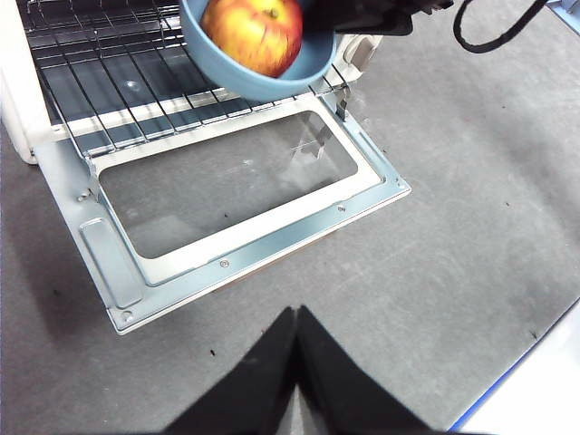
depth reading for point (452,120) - 56.3 centimetres.
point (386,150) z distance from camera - 49.5 centimetres.
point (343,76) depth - 48.1 centimetres.
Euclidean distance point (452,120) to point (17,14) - 49.8 centimetres.
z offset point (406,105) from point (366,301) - 16.9 centimetres.
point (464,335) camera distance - 39.4 centimetres.
